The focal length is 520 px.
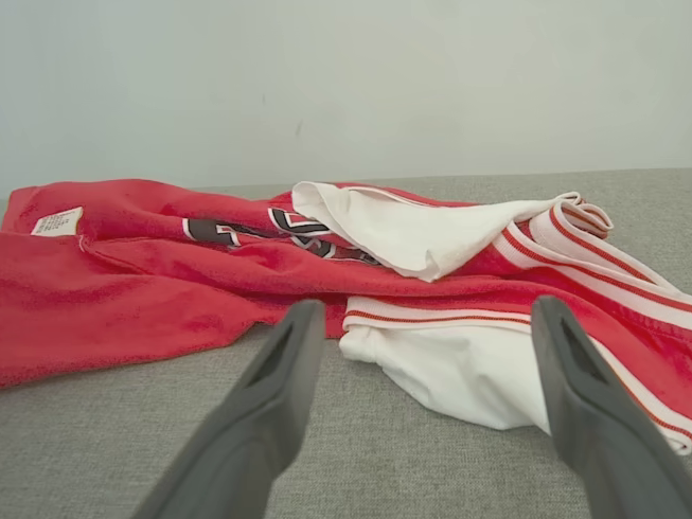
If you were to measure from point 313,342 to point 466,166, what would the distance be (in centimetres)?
55.1

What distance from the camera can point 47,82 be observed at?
25.96 inches

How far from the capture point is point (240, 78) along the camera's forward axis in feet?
2.036

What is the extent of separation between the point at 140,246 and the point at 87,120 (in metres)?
0.434

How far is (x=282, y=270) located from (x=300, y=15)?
1.323 ft

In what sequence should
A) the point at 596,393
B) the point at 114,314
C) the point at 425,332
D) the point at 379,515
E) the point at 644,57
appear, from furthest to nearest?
1. the point at 644,57
2. the point at 114,314
3. the point at 425,332
4. the point at 379,515
5. the point at 596,393

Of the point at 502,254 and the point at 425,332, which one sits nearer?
the point at 425,332

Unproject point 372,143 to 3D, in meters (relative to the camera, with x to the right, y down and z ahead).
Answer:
(0.033, -0.136, 0.628)

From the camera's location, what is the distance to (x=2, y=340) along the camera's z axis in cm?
27.7

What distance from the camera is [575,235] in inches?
9.34

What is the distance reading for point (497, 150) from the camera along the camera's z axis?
0.605 m

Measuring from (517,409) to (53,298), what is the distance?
0.776 feet

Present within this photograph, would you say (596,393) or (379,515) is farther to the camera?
(379,515)

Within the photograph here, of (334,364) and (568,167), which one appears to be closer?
(334,364)

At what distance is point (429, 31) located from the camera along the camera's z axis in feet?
1.838

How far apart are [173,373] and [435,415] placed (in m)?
0.125

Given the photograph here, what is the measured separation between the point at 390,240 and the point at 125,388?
139 millimetres

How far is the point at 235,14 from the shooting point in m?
0.590

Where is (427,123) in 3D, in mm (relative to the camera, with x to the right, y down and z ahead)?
(95, -156, 605)

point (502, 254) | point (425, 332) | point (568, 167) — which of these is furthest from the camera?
point (568, 167)

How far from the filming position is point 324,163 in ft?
2.131

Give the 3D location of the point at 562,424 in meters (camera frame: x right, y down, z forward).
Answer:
(0.036, 0.028, 0.081)

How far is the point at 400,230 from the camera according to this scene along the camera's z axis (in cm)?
26.8
